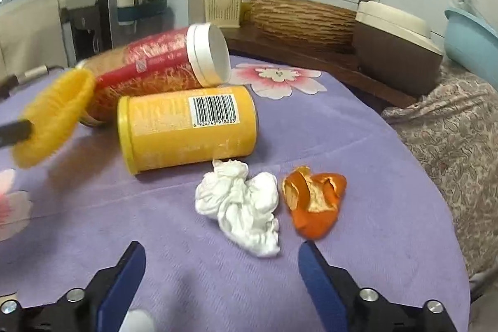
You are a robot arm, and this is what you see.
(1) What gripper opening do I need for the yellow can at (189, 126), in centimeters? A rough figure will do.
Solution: approximately 6 centimeters
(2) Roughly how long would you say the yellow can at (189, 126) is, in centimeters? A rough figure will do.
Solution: approximately 11 centimeters
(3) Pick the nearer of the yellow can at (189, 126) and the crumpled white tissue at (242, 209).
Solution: the crumpled white tissue
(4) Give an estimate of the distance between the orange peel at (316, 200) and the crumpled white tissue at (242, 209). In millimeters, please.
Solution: approximately 62 millimeters
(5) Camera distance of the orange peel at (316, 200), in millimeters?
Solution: approximately 183 millimeters
